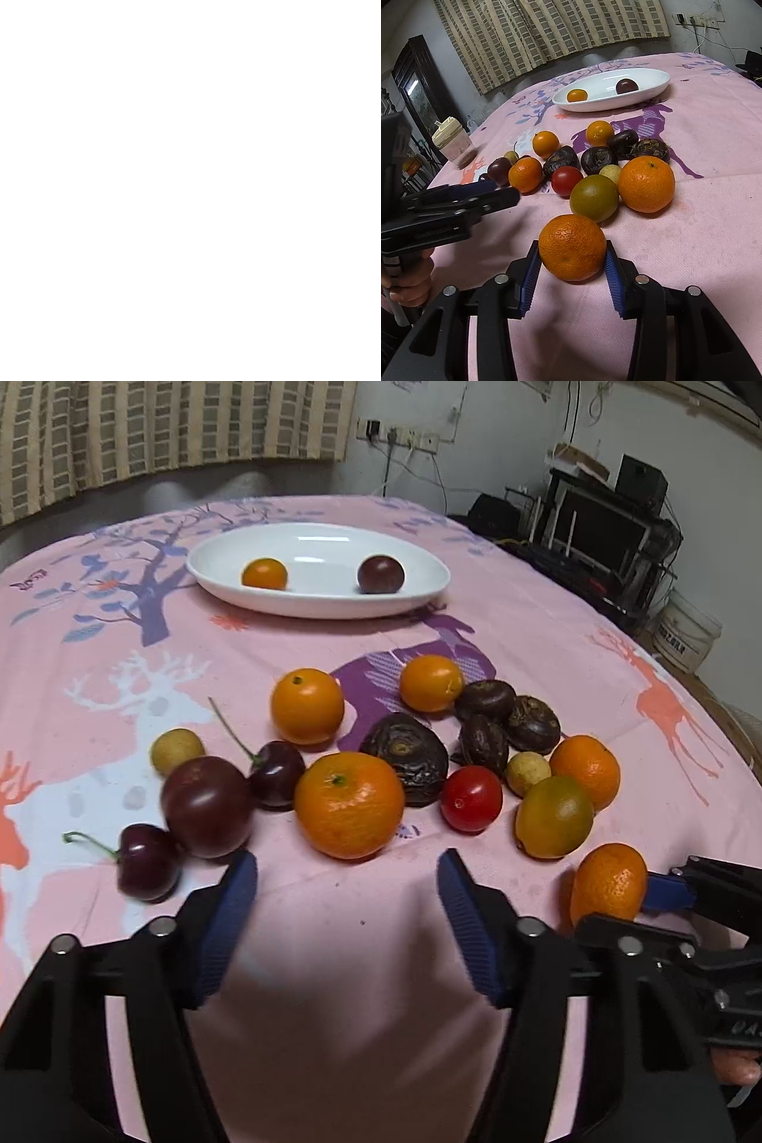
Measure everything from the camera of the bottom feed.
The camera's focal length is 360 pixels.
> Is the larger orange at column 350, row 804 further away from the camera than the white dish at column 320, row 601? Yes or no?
No
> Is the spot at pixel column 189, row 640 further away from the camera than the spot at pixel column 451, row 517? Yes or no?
No
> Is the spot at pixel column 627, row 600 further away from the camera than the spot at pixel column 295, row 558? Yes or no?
Yes
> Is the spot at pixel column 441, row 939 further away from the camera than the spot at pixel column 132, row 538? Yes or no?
No
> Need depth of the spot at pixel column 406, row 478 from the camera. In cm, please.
Close to 101.9cm.
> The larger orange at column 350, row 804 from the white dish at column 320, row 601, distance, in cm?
approx 15.9cm
